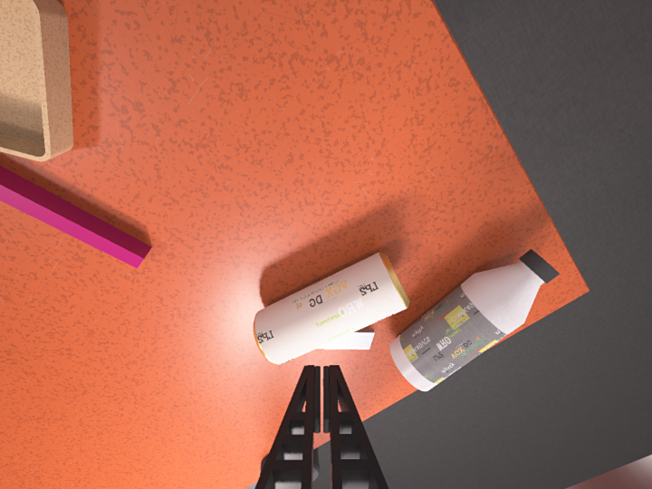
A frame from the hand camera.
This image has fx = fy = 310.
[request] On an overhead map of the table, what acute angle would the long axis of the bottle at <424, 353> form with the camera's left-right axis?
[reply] 51 degrees
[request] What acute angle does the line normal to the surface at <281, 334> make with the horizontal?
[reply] 52 degrees
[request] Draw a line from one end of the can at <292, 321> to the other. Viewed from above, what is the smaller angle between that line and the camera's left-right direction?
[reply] 28 degrees
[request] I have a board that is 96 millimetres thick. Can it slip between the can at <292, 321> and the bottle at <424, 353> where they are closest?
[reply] Nope
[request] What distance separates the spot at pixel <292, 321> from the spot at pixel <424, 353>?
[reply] 133 millimetres
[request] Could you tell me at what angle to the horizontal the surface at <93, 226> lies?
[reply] 89 degrees
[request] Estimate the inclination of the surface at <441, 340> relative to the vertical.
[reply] 36 degrees
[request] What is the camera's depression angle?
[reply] 57 degrees
